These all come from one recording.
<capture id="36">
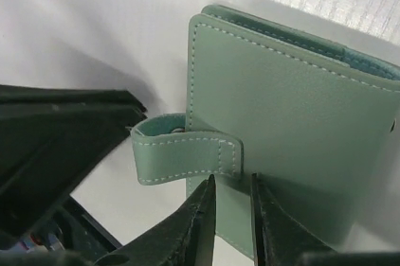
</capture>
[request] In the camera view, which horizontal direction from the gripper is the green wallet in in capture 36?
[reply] Right
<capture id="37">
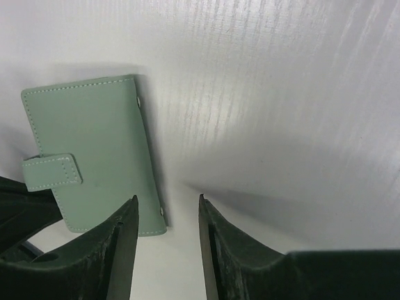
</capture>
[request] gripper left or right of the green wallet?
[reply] Right
